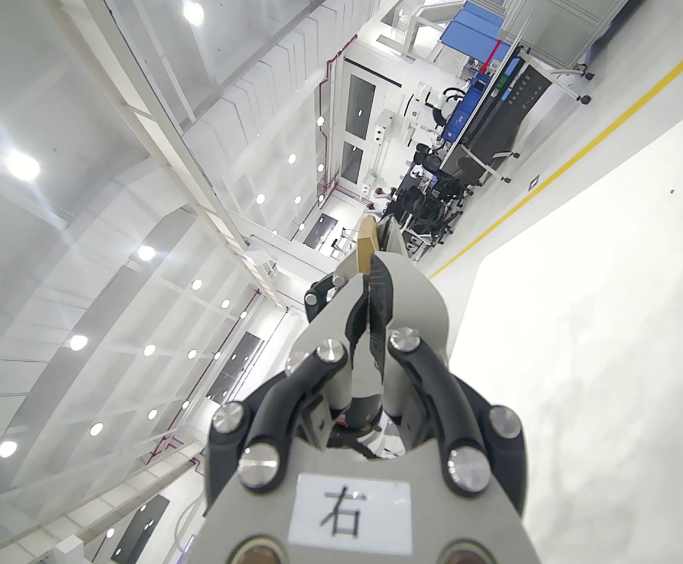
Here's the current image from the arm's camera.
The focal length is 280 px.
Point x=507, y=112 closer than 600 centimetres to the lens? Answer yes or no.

yes

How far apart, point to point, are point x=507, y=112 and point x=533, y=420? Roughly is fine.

about 307 centimetres

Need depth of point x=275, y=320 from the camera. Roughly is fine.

about 680 centimetres

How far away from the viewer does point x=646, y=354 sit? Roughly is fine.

about 21 centimetres

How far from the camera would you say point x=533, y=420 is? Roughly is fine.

about 31 centimetres

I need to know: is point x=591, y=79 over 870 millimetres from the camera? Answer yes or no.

yes

